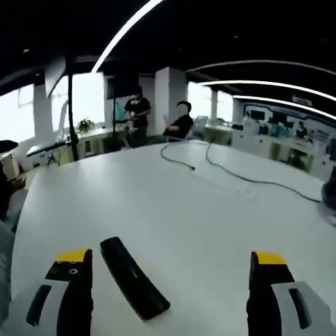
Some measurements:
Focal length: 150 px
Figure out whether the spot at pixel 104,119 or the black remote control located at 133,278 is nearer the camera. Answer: The black remote control located at 133,278
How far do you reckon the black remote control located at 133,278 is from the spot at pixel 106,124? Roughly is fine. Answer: 4.1 meters
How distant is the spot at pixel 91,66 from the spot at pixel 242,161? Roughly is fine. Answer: 4.0 meters
